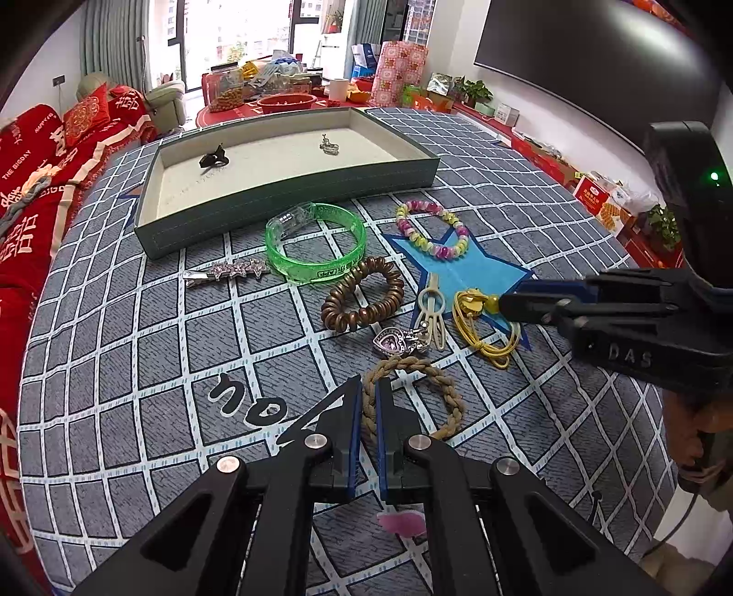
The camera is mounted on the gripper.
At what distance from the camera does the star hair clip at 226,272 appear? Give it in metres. I'd say 0.172 metres.
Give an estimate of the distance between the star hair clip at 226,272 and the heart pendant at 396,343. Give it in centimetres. About 12.1 centimetres apart.
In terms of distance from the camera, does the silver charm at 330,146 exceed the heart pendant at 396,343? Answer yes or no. yes
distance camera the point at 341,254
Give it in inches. I'd estimate 8.0 inches.
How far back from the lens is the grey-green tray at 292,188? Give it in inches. The depth is 8.0 inches.
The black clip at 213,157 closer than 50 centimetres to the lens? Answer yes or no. yes
